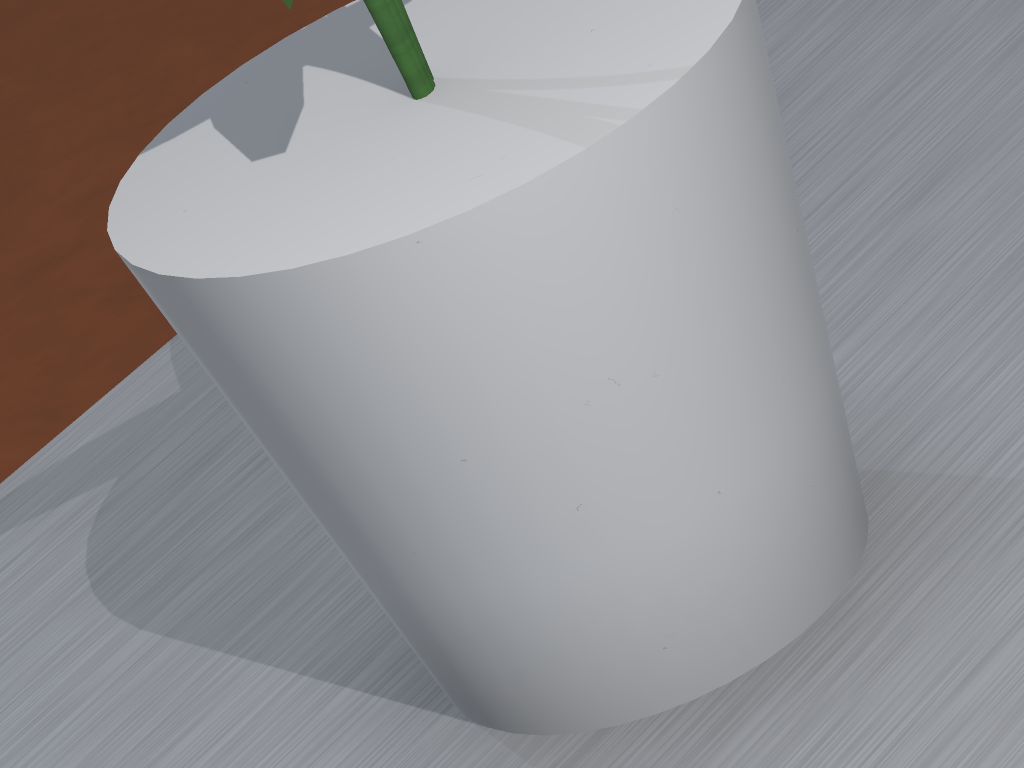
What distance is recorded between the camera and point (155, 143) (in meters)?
0.81

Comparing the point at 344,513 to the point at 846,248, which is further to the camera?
the point at 846,248

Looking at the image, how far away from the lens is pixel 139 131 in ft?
12.29

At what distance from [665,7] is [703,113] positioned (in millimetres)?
35

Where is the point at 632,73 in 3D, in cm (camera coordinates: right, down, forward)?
(2.2, -5.7, 74.3)

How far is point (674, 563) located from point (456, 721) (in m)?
0.07

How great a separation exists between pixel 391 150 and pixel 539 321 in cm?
4.9

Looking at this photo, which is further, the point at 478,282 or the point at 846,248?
the point at 846,248

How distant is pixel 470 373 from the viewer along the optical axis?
737mm

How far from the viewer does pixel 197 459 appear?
97.6 cm

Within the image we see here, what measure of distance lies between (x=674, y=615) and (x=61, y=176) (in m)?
2.99

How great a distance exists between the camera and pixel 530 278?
728mm

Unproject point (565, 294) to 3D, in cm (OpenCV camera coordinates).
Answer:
(1.0, -1.6, 73.2)

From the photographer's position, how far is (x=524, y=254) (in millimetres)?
725

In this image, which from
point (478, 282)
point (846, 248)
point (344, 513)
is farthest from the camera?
point (846, 248)

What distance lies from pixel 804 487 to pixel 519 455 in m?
0.07

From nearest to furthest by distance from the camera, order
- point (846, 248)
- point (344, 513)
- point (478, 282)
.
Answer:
point (478, 282), point (344, 513), point (846, 248)

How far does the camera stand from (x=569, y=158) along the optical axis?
0.72 meters

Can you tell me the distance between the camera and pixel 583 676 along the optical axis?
781mm

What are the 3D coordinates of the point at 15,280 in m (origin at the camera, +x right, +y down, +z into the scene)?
(-0.435, -0.091, 3.540)

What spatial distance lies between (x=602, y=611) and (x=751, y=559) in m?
0.03

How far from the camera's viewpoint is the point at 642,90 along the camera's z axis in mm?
734

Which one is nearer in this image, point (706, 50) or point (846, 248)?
point (706, 50)
